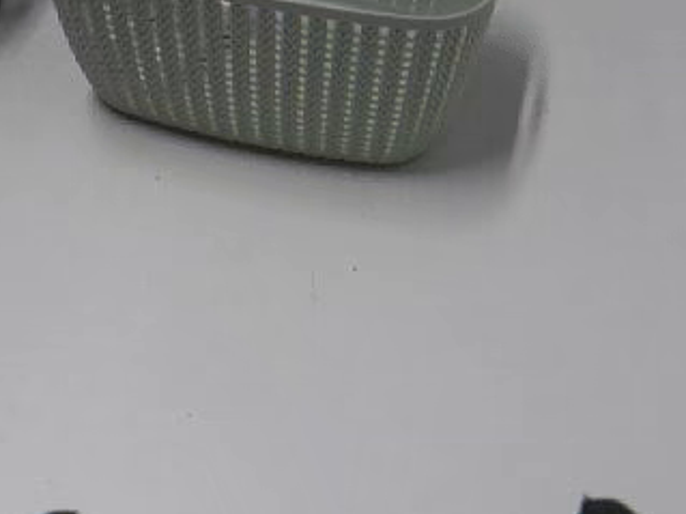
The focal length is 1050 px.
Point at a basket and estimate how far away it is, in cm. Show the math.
Location: (278, 22)
Edge pixels: (63, 30), (484, 30)
Span in the image = 484 − 63 = 421 px
True span ≈ 18.8 cm
Distance = focal length × true span ÷ span in the image = 1050 × 18.8 ÷ 421 = 46.9 cm
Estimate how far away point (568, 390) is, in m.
0.43
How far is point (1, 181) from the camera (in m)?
0.48
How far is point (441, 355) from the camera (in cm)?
43.9
